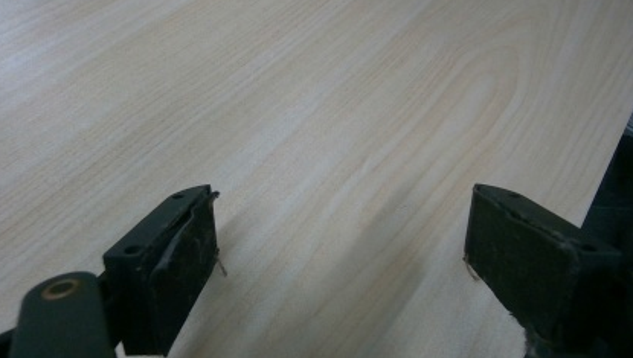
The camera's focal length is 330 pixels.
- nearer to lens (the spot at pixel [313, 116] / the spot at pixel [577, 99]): The spot at pixel [313, 116].
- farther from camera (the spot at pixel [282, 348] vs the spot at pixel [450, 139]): The spot at pixel [450, 139].
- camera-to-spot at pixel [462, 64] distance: 15.9 cm.
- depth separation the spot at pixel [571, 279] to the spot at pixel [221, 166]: 6.2 cm.
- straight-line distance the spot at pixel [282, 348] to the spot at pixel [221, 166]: 6.6 cm.
